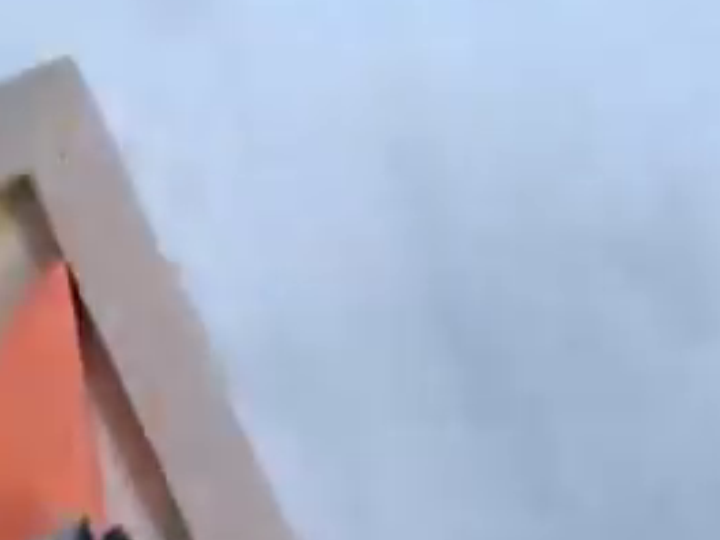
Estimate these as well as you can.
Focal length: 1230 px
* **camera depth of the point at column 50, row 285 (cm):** 13.4
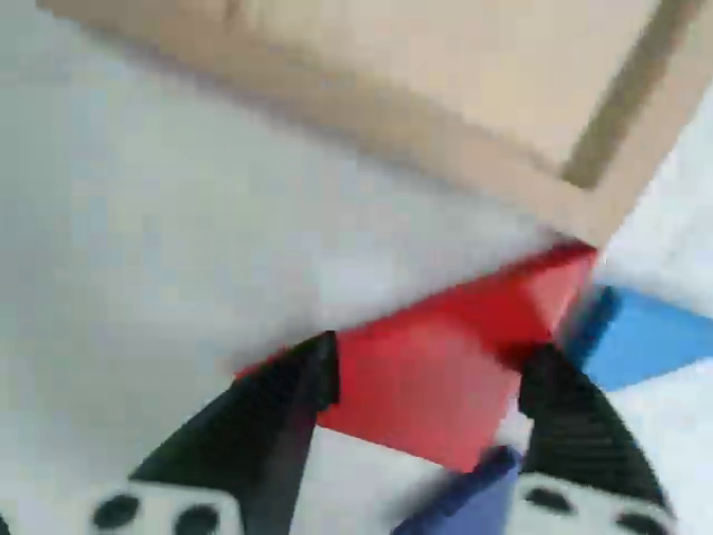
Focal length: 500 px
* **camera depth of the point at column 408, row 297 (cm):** 11.1
